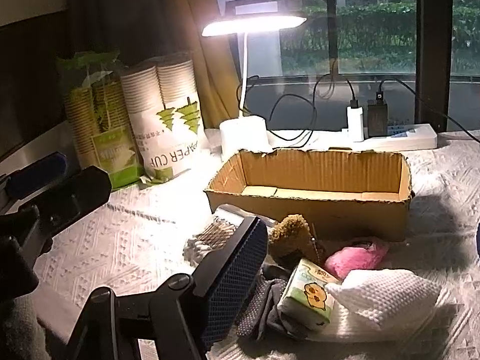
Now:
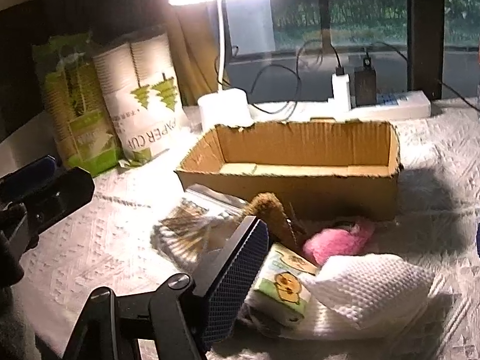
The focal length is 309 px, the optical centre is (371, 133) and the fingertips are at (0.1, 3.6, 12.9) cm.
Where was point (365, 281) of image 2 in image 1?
[384, 289]
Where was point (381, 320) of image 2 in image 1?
[396, 323]
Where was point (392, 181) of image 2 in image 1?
[405, 206]
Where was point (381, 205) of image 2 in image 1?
[393, 228]
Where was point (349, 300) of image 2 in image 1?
[370, 305]
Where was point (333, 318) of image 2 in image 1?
[354, 323]
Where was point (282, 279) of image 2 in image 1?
[310, 288]
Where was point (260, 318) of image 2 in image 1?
[291, 322]
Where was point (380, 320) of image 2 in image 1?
[395, 323]
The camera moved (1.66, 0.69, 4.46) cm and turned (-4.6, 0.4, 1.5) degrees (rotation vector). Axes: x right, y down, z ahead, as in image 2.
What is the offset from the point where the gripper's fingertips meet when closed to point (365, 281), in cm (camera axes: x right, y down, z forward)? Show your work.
Match in image 1: (384, 289)
Lens distortion: too large to triangulate
Depth ≈ 20.3 cm
Right of the camera ≈ -0.4 cm
Down from the camera ≈ 10.5 cm
From the fingertips = (right, down, depth) − fingertips = (-0.4, 10.5, 20.3) − (0.1, 3.6, 12.9) = (-0.5, 6.9, 7.4) cm
Between the fingers? no
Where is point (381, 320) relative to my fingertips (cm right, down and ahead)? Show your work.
Match in image 1: (396, 323)
Lens distortion: too large to triangulate
Depth ≈ 19.1 cm
Right of the camera ≈ 0.7 cm
Down from the camera ≈ 13.3 cm
From the fingertips = (right, down, depth) − fingertips = (0.7, 13.3, 19.1) − (0.1, 3.6, 12.9) = (0.6, 9.7, 6.2) cm
Between the fingers? no
